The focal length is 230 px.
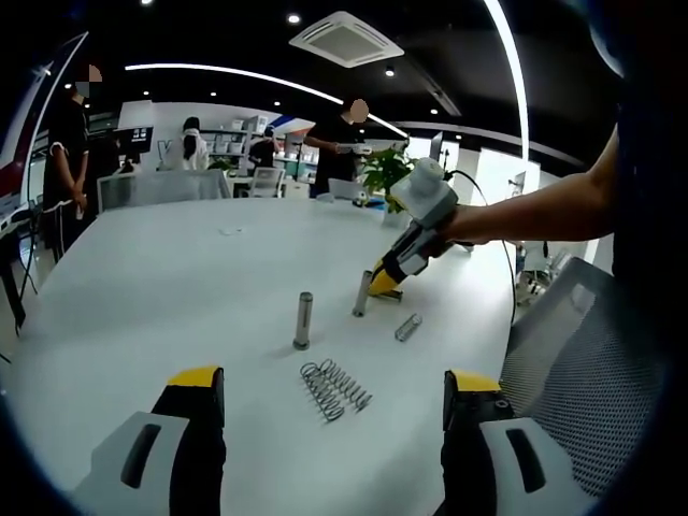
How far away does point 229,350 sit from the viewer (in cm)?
18.7

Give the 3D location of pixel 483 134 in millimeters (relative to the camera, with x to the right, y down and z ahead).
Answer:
(3208, -2987, 3726)

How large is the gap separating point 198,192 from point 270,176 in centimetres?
220.6

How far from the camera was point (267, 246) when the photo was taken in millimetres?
468

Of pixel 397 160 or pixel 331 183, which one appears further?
pixel 331 183

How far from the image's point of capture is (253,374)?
17.0 centimetres

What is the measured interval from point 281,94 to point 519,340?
5.960 metres

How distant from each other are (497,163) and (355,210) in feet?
15.641

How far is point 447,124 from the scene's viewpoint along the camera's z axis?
13.248ft

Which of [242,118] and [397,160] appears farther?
[242,118]

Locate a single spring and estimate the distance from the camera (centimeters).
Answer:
[407, 326], 27.8 centimeters

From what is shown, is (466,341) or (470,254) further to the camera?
(470,254)

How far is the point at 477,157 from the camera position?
4152mm

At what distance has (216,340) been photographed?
0.195m

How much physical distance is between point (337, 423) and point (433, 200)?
0.827 ft

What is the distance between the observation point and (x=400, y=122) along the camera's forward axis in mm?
4912

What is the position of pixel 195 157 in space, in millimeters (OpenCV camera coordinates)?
(-1571, -1190, 1879)

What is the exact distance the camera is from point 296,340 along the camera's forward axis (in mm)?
212
